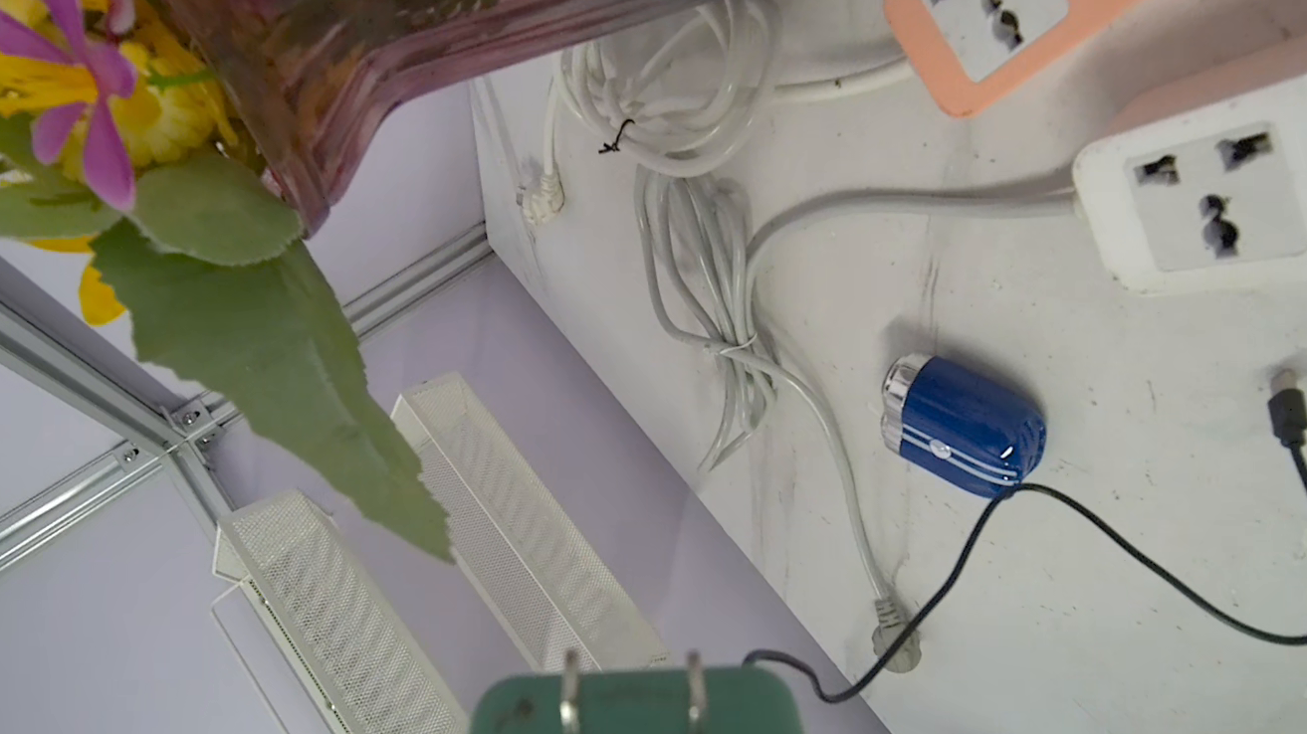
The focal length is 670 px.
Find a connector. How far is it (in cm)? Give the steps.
Location: (1288, 402)
Edges: (1280, 371), (1295, 448)
Span in the image = √((1295 − 1280)² + (448 − 371)²) = 78 px
True span ≈ 2.4 cm
Distance from the camera = focal length × true span / span in the image = 670 × 2.4 / 78 = 20.6 cm
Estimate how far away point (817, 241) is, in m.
0.356
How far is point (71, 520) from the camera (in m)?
0.663
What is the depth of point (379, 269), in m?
0.772
